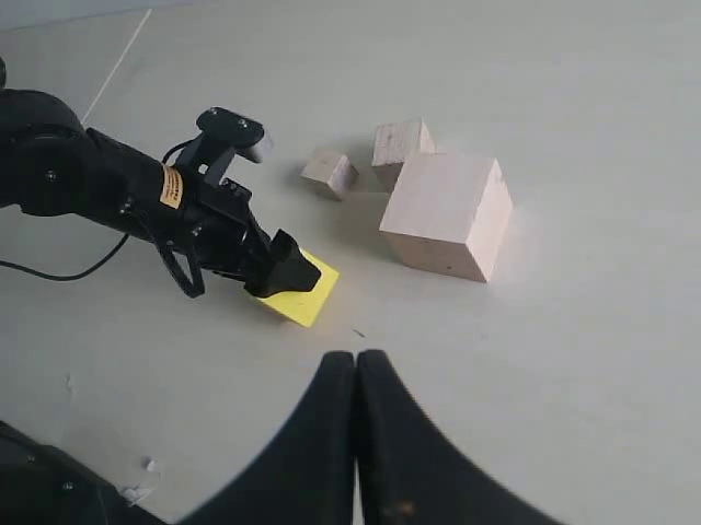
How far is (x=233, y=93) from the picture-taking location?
30.29 inches

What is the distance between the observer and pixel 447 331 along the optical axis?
0.475m

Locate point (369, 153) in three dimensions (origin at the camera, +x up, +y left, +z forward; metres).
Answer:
(0.100, -0.023, 0.611)

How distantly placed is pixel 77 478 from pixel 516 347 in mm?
439

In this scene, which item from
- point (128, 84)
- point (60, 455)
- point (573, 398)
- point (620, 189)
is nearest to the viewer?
point (573, 398)

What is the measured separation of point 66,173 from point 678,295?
0.440 metres

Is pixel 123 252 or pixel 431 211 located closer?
pixel 431 211

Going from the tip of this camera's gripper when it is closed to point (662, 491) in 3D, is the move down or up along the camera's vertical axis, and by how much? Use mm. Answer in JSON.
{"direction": "down", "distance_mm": 133}

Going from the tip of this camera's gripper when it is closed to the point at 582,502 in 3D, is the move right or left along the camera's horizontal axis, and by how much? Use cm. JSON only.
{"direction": "right", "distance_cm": 16.0}

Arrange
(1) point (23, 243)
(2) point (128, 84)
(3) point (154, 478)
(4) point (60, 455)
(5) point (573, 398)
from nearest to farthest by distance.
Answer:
(5) point (573, 398)
(3) point (154, 478)
(4) point (60, 455)
(1) point (23, 243)
(2) point (128, 84)

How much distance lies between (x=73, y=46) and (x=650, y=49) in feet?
3.219

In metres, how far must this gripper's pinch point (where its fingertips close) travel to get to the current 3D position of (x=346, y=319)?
0.405

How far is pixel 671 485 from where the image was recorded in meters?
0.360

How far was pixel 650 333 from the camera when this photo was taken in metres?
0.408

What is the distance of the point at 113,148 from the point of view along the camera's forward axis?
0.370 meters

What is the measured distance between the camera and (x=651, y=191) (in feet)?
1.498

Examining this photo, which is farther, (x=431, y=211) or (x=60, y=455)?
(x=60, y=455)

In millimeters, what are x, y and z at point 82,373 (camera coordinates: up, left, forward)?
(-156, 314, 643)

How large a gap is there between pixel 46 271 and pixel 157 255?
0.202 meters

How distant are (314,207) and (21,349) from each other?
44.0cm

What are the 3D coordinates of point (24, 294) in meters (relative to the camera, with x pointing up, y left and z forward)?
(-0.075, 0.452, 0.760)

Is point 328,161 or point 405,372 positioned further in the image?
point 328,161

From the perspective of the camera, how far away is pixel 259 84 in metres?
0.754

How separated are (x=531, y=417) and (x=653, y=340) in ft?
0.348

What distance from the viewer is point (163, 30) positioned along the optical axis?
92.8 cm

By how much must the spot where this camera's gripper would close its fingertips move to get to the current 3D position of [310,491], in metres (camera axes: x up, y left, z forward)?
(0.003, 0.006, -0.053)

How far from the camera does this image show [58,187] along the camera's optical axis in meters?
0.345
